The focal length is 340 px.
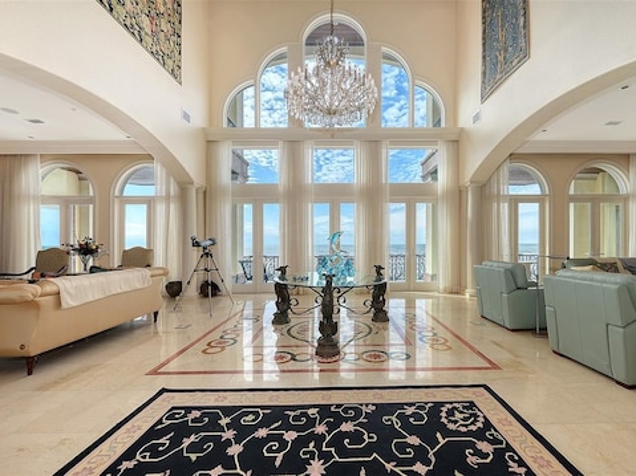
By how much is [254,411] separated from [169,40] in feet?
20.8

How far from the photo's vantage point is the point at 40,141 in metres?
7.97

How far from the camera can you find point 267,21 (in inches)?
306

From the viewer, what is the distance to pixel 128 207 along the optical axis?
27.7 ft

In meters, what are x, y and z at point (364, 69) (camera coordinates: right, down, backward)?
(1.09, -3.85, -7.72)

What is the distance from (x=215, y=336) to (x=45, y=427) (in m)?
2.11

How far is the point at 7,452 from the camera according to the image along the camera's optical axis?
2.04 m

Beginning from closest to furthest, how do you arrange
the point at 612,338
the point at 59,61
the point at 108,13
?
the point at 612,338 → the point at 59,61 → the point at 108,13

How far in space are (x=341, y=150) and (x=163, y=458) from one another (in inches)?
273

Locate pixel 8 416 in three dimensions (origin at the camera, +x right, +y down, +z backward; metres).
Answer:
(-2.07, 1.21, -2.47)

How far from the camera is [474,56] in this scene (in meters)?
6.59

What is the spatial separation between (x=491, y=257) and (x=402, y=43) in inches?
206

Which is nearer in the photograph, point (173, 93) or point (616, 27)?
point (616, 27)

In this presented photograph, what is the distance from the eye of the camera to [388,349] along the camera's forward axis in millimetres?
3618

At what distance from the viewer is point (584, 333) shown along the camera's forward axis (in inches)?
113

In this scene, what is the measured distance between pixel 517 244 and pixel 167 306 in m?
7.65

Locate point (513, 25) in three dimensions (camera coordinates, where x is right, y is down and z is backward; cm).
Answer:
(307, -333, -512)

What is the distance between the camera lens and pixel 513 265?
427 centimetres

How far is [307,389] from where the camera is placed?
271cm

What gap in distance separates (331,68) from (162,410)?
4665mm

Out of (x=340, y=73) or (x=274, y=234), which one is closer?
(x=340, y=73)

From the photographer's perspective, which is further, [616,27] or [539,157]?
[539,157]

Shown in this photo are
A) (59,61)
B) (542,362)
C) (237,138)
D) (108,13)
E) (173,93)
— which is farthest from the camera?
(237,138)
